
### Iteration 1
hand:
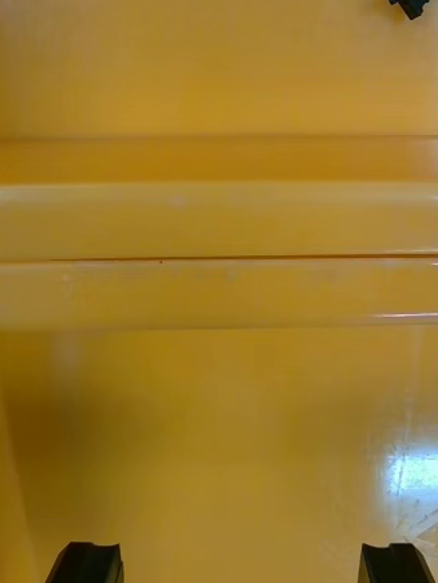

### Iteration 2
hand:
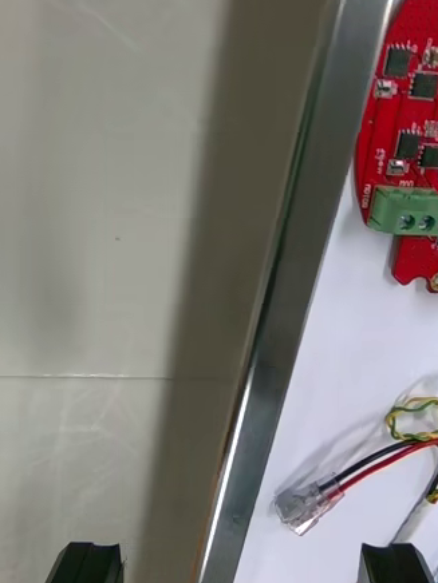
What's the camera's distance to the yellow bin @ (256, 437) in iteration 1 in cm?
19.4
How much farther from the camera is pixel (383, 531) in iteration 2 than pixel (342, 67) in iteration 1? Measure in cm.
5.0
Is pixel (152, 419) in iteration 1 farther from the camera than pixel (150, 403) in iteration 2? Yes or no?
yes
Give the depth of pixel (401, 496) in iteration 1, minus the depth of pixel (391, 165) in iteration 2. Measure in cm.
7.3
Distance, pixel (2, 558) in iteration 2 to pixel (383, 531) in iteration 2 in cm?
13.9
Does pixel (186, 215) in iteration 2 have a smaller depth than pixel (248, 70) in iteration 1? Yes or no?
yes
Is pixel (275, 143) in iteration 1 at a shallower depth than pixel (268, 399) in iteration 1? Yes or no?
yes
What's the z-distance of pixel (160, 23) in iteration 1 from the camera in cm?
14.9
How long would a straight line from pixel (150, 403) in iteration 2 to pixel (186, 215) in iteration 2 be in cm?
5.1
